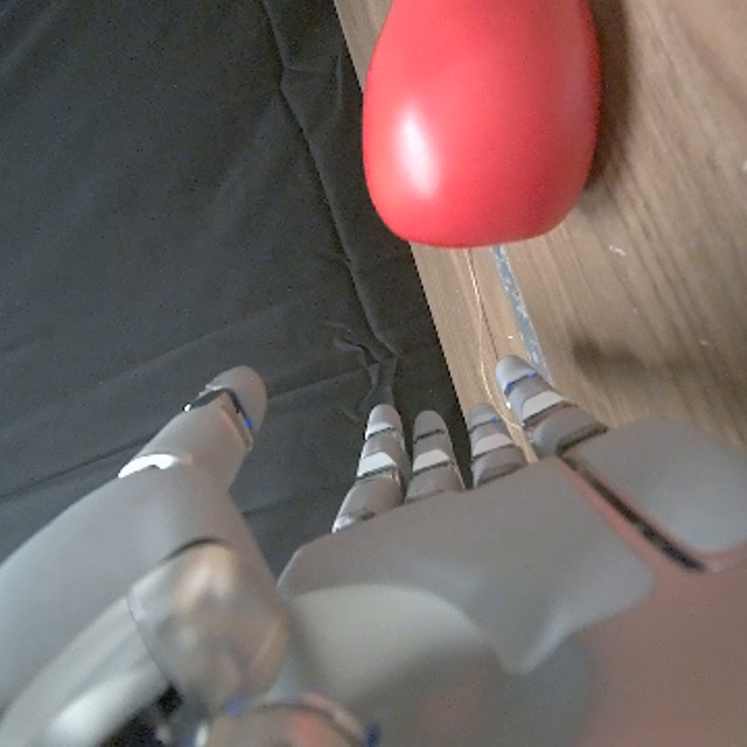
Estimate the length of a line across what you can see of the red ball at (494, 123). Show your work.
Actual size ≈ 6.7 cm
Edge pixels: (364, 123), (596, 123)
Size in the image = 596 − 364 = 232 px
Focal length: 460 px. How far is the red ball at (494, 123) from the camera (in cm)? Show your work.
Distance from the camera = focal length × actual size / size in the image = 460 × 6.7 / 232 = 13.3 cm
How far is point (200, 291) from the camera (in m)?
0.568
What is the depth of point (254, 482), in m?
0.502
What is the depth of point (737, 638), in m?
0.048
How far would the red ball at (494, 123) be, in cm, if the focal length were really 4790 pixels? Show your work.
Distance from the camera = focal length × actual size / size in the image = 4790 × 6.7 / 232 = 138.3 cm
